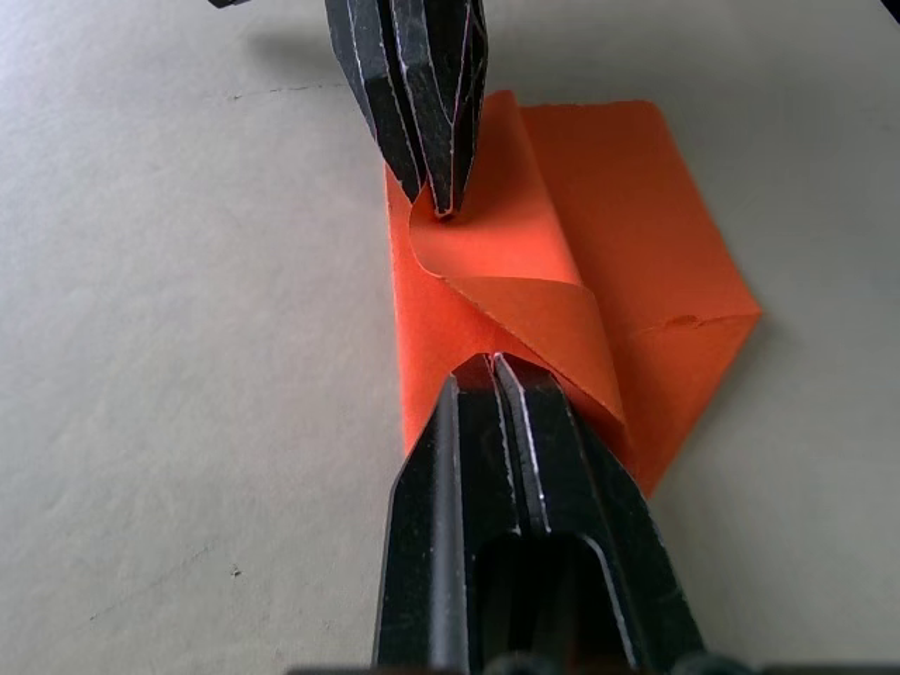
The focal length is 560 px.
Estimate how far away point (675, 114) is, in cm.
14.9
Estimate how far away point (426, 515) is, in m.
0.061
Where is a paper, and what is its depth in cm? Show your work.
Location: (582, 263)
Edge pixels: (393, 280), (755, 304)
Size in pixels = √((755 − 393)² + (304 − 280)²) = 363 px
Physical size ≈ 7.6 cm
Distance from the camera = focal length × physical size ÷ size in pixels = 560 × 7.6 ÷ 363 = 11.7 cm
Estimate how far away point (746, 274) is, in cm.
12.3
